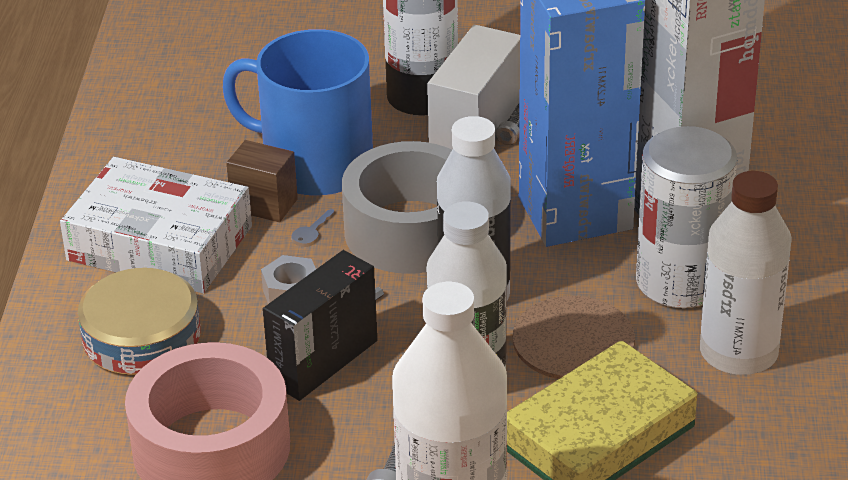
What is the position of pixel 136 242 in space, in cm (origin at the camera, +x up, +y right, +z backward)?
(-0.2, -21.2, -155.6)

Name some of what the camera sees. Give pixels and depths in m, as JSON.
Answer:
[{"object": "can", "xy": [681, 211], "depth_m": 1.478}]

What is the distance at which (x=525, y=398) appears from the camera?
1.47 meters

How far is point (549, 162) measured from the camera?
1.55 m

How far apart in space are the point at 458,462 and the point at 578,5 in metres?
0.37

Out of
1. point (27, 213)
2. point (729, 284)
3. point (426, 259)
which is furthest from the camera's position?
point (27, 213)

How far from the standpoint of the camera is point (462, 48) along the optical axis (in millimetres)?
1690

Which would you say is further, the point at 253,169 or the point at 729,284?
the point at 253,169

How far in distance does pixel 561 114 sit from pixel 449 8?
0.20 meters

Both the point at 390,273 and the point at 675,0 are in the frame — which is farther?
the point at 390,273

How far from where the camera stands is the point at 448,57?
168.1 cm

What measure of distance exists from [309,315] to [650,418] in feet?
0.79

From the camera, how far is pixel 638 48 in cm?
150.7

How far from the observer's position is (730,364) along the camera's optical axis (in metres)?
1.48

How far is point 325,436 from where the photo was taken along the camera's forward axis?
144.3 cm

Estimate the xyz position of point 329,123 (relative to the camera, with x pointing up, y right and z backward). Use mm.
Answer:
(89, -72, -1613)

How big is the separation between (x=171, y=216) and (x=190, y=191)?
3.2cm

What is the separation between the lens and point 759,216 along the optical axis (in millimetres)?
1412
